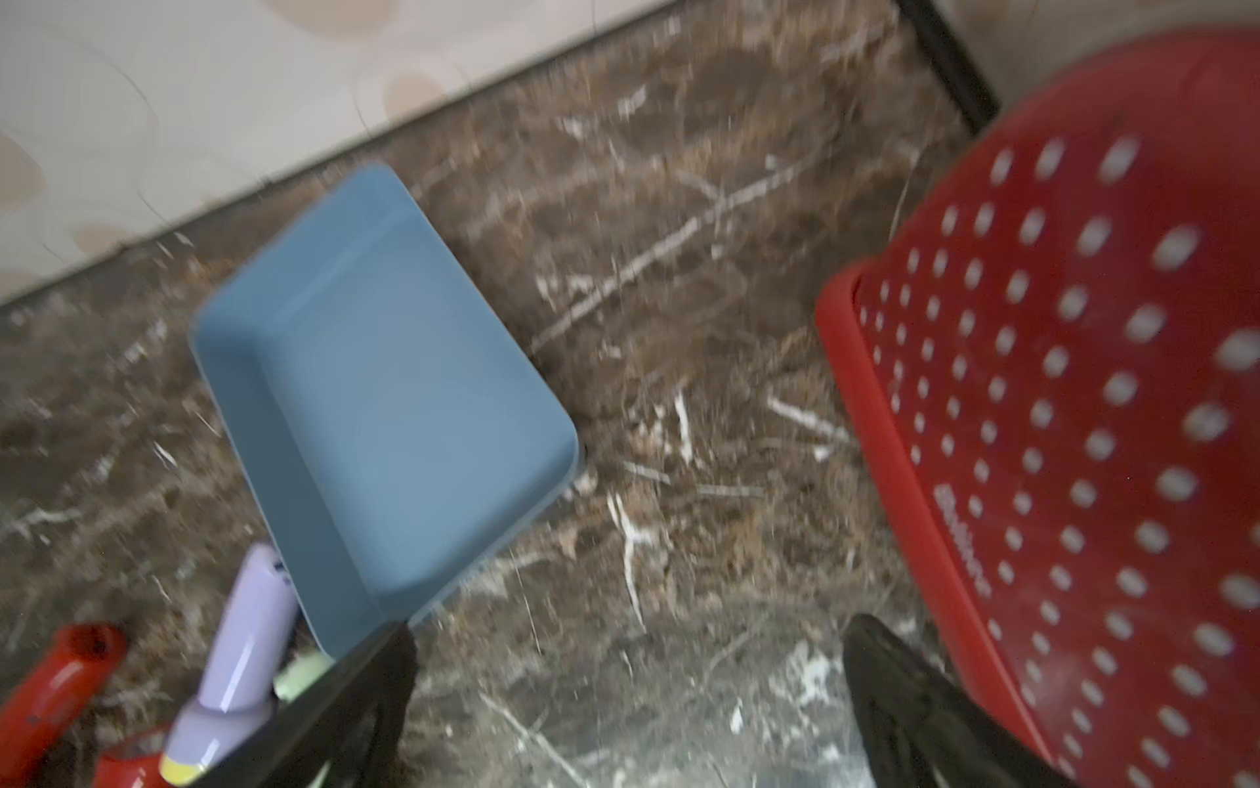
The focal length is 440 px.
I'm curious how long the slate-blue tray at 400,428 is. 264 mm.
